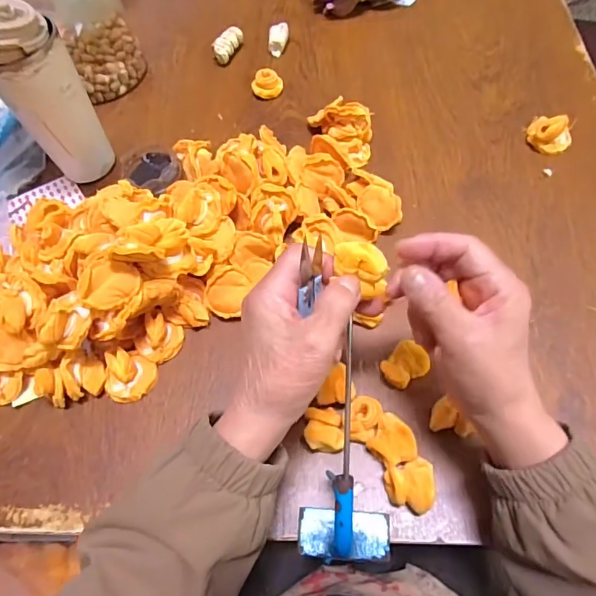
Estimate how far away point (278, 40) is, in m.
0.62
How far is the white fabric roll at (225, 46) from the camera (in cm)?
64.2
